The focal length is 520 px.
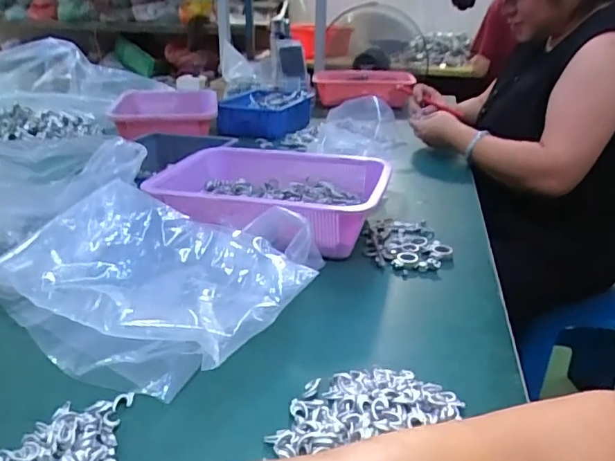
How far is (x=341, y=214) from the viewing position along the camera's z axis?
1.903ft

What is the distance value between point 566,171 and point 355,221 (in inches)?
17.02

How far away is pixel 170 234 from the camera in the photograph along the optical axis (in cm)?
57.4

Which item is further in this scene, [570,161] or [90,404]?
[570,161]

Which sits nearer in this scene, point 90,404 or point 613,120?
point 90,404

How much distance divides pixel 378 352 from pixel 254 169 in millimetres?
389

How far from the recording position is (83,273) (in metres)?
0.51

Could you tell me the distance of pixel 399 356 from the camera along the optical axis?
478 millimetres

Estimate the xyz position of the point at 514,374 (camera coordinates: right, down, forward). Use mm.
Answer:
(177, 123, 444)

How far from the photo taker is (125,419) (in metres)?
0.40

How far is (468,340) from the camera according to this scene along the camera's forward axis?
501mm

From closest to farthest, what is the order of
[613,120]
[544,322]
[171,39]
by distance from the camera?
[613,120]
[544,322]
[171,39]

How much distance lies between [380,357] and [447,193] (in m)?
0.43

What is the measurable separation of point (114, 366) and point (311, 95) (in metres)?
0.91

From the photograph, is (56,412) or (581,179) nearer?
(56,412)

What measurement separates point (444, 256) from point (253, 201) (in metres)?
0.24

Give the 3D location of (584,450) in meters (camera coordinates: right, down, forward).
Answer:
(0.151, 0.120, 0.284)

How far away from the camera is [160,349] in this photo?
442 millimetres

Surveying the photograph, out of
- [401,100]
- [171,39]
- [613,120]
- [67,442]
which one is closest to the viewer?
[67,442]

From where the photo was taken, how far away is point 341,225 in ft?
1.96

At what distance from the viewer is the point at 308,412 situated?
1.319ft

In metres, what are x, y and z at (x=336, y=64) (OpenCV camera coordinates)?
(0.107, -0.603, 1.886)

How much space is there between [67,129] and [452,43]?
1.34m
